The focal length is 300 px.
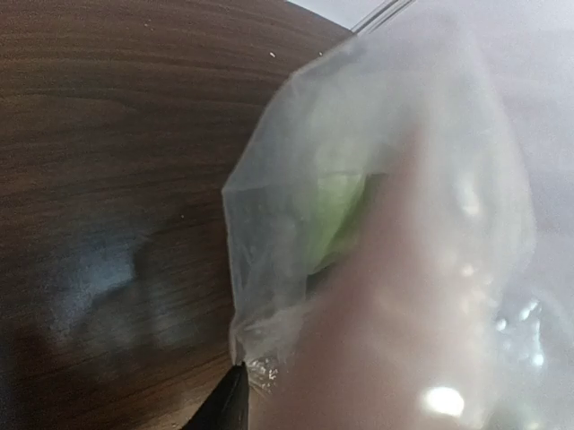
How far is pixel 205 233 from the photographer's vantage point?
0.168m

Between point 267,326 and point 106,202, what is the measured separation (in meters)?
0.103

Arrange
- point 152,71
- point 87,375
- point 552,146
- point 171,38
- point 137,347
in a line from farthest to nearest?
point 552,146 > point 171,38 > point 152,71 > point 137,347 > point 87,375

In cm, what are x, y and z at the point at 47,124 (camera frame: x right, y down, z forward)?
(-13.7, -5.5, 12.2)

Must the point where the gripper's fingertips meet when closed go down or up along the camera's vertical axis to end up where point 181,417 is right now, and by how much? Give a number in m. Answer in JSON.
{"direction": "down", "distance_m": 0.041}

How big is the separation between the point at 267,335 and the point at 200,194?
9.7 centimetres

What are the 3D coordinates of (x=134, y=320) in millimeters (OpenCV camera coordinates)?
(-76, 46, 125)

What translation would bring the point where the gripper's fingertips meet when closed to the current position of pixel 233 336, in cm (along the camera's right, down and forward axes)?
(-3.5, 0.9, 6.2)

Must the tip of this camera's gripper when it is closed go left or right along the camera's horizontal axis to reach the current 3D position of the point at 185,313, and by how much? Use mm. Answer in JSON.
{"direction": "left", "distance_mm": 57}

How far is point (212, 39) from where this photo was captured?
23.6cm

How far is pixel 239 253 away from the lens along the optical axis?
0.131m

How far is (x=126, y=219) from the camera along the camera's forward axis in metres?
0.140

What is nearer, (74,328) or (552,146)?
(74,328)

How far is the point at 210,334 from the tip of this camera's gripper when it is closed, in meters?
0.071

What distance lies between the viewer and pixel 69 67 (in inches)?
5.44

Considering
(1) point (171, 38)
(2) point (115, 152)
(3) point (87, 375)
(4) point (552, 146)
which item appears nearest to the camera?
(3) point (87, 375)

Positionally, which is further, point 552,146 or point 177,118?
point 552,146

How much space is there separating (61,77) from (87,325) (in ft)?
0.485

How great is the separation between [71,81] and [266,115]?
0.131m

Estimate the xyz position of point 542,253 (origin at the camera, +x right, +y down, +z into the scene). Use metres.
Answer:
(0.297, 0.035, 0.277)

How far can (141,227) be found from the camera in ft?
0.473

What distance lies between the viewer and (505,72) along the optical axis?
416 millimetres

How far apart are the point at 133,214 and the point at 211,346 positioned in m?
0.080

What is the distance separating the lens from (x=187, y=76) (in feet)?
0.661

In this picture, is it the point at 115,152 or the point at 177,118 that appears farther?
the point at 177,118

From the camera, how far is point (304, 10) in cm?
41.3

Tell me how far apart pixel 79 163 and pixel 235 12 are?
0.855ft
